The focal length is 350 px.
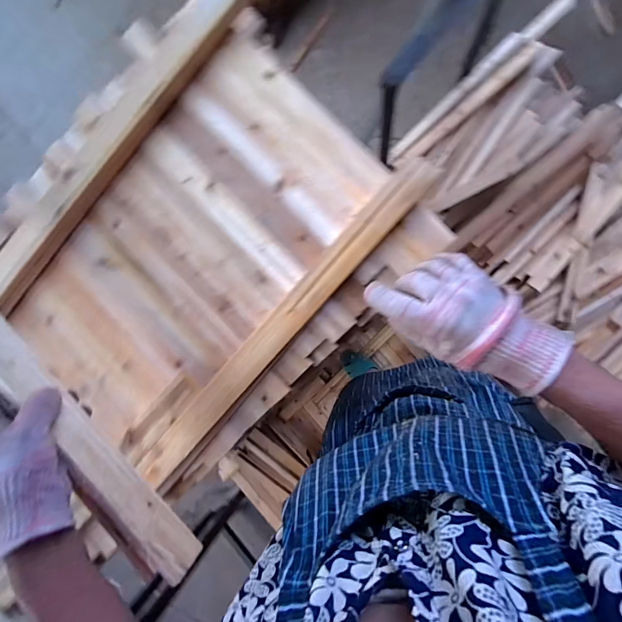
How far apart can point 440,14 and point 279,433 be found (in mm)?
1224

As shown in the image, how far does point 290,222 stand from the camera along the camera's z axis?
1.542 ft

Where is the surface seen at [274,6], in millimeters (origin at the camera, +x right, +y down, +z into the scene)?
(-192, -1591, 1817)

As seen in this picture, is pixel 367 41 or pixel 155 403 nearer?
pixel 155 403

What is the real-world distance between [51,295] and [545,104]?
1.272 metres

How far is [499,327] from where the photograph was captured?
0.975 feet

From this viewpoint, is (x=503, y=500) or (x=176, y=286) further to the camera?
(x=176, y=286)

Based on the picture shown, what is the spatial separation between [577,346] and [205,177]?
1.042 metres

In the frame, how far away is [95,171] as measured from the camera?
0.484m

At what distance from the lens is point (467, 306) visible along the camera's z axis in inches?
11.89

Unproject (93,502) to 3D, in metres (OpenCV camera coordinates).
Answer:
(-0.215, 0.190, 0.343)

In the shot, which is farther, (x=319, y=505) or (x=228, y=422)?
(x=228, y=422)

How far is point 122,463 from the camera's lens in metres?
0.364

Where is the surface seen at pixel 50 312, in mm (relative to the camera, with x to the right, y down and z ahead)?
(-386, 2, 514)

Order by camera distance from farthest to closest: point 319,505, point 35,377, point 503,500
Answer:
1. point 35,377
2. point 319,505
3. point 503,500

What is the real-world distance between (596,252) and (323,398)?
0.948 m

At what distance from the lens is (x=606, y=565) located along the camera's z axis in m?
0.168

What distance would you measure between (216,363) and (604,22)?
2468 mm

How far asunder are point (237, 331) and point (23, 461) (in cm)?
25.2

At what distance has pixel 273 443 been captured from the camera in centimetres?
125.4

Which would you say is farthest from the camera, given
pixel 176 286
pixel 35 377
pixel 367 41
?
pixel 367 41

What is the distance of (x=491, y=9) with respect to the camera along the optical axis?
84.9 centimetres

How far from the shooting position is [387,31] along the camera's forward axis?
1.844 m
